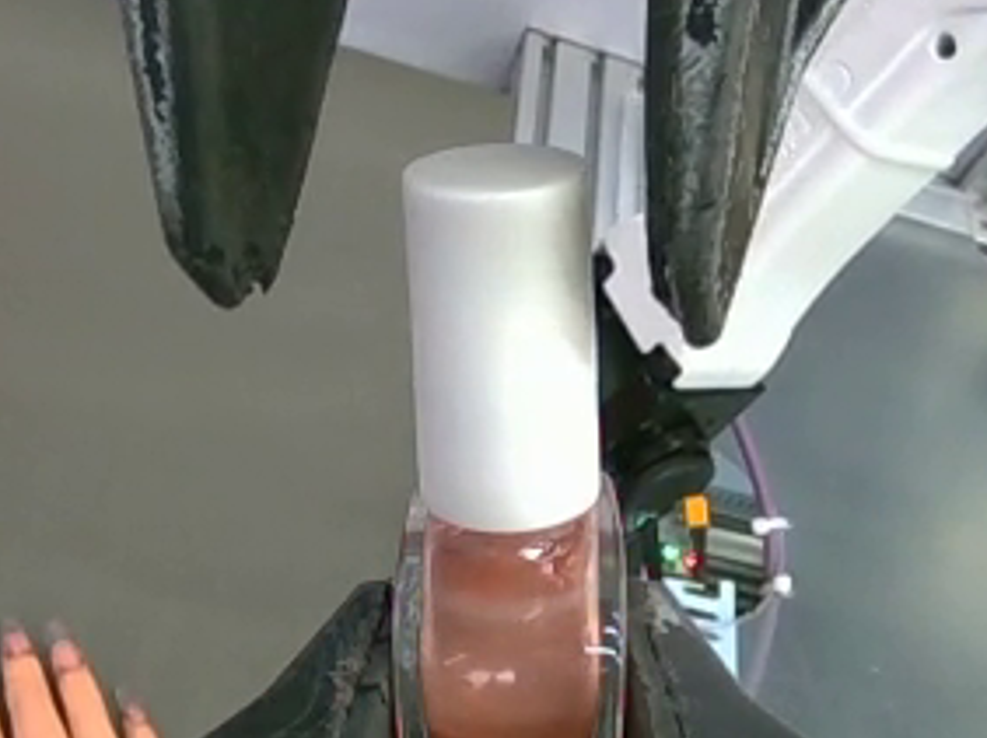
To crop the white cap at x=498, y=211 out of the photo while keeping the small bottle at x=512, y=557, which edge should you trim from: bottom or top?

top

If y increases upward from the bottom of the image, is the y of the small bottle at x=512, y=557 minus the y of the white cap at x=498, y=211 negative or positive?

negative

